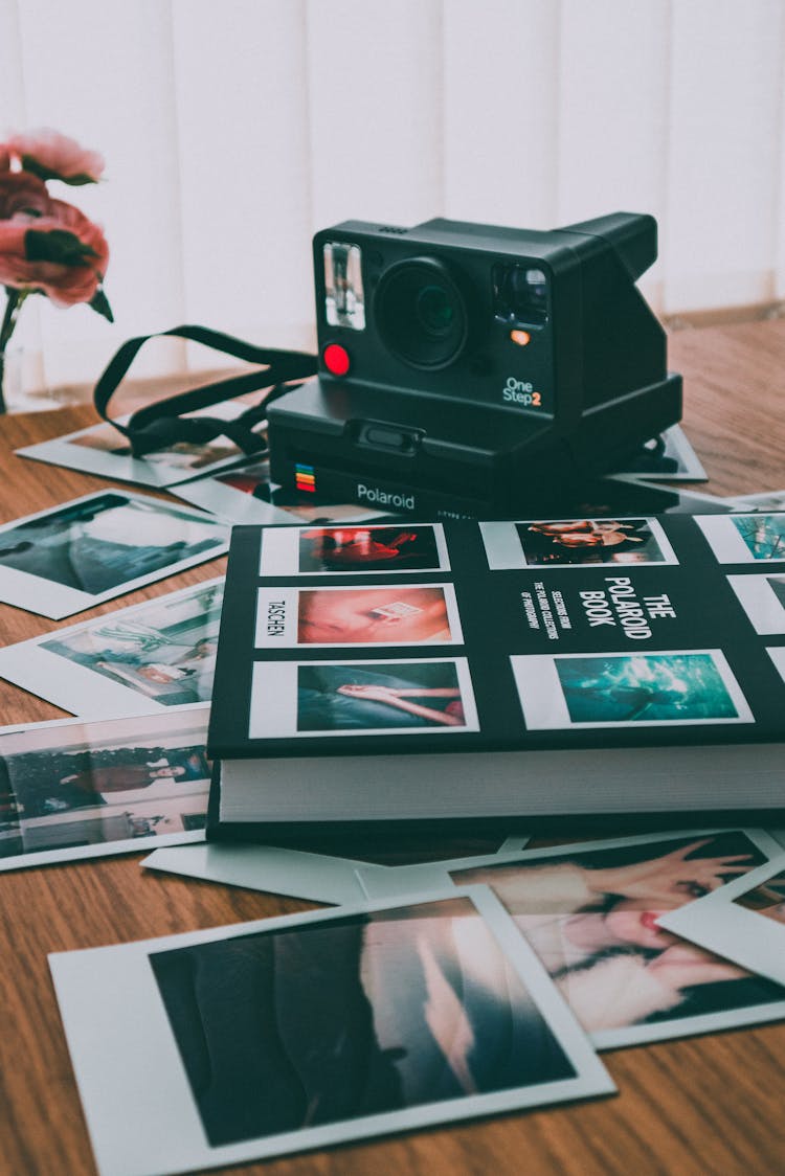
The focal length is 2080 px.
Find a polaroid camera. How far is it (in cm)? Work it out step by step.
Pixel: (473, 365)
Endpoints: (268, 421), (653, 315)
Span in pixels = √((653 − 268)² + (421 − 315)²) = 399 px
Real span ≈ 13.6 cm
Distance from the camera = focal length × real span / span in pixels = 2080 × 13.6 / 399 = 70.9 cm
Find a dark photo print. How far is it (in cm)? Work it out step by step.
Pixel: (351, 1021)
Endpoints: (174, 1032), (535, 1007)
Span in pixels = √((535 − 174)² + (1032 − 1007)²) = 362 px
Real span ≈ 8.3 cm
Distance from the camera = focal length × real span / span in pixels = 2080 × 8.3 / 362 = 47.7 cm
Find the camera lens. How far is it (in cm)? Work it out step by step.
Pixel: (420, 313)
Endpoints: (404, 262), (438, 367)
Span in pixels = √((438 − 404)² + (367 − 262)²) = 110 px
Real span ≈ 3.8 cm
Distance from the camera = focal length × real span / span in pixels = 2080 × 3.8 / 110 = 71.9 cm
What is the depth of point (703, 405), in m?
0.823
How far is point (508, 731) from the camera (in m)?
0.515
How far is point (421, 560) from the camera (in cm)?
60.8
